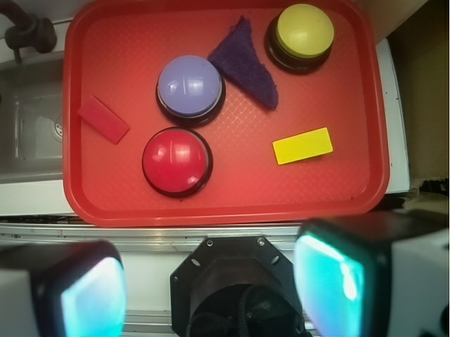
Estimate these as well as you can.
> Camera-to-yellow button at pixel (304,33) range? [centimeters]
The depth is 27.2 cm.
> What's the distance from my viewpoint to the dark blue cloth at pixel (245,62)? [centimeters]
Somewhere near 28.7 cm.
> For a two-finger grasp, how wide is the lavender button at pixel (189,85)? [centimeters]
Around 7.3 cm across.
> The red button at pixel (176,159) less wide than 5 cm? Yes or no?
No
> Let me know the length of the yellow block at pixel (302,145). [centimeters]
Approximately 6.9 cm.
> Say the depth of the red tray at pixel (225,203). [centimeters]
Looks like 29.4 cm.
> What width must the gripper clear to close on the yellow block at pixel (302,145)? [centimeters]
Just about 3.1 cm.
